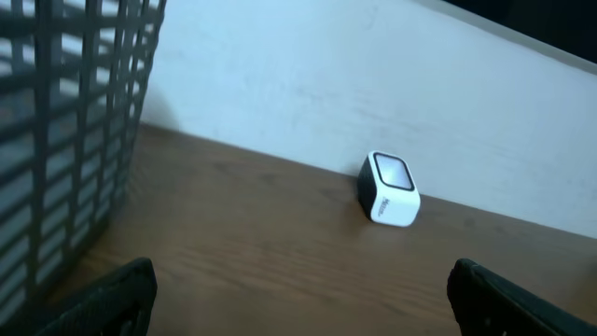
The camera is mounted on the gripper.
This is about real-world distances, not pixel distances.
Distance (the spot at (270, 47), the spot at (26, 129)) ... 432 millimeters
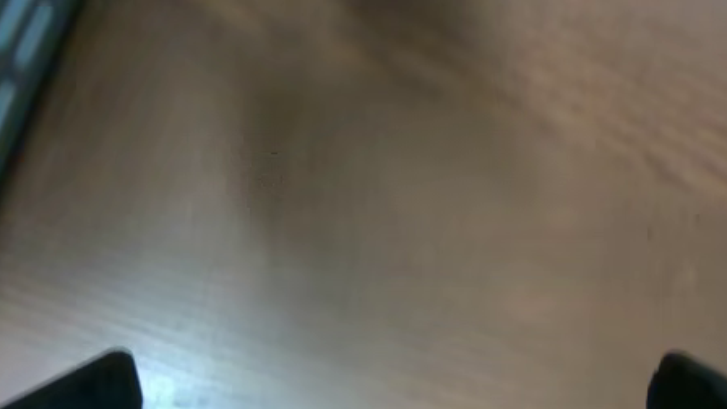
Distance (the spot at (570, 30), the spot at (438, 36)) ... 87 millimeters
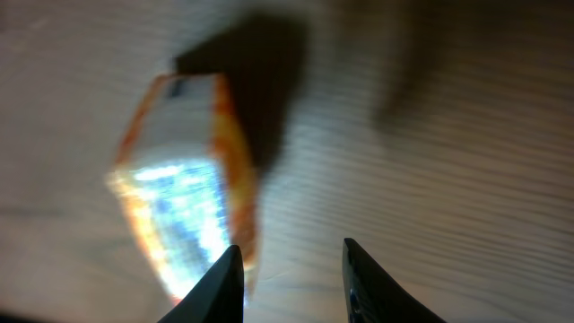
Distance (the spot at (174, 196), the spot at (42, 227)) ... 154 millimeters
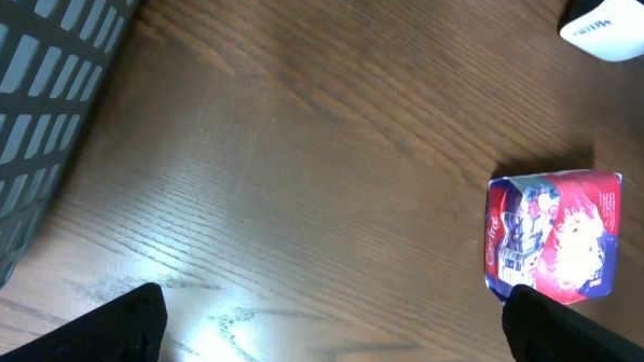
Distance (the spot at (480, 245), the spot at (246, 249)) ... 248 millimeters
